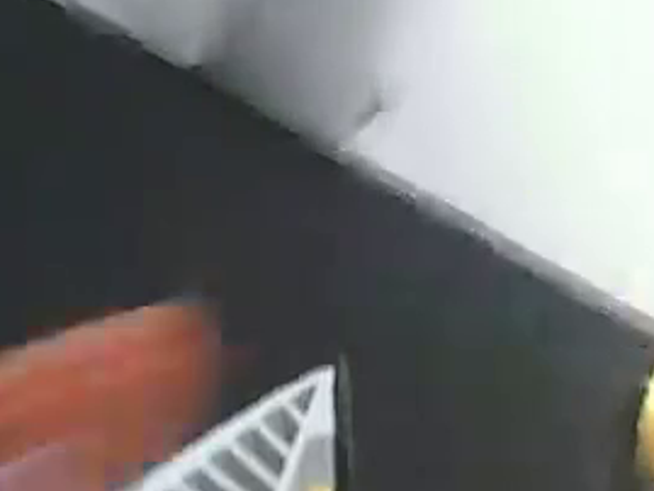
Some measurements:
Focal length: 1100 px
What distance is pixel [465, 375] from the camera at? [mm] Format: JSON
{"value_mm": 524}

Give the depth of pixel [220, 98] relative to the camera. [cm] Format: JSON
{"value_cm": 51.7}

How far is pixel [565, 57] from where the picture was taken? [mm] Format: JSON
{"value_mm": 1094}

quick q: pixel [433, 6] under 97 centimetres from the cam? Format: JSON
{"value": false}

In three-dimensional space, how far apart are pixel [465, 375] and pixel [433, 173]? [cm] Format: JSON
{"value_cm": 69.1}

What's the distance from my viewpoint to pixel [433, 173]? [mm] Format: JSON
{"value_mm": 1199}

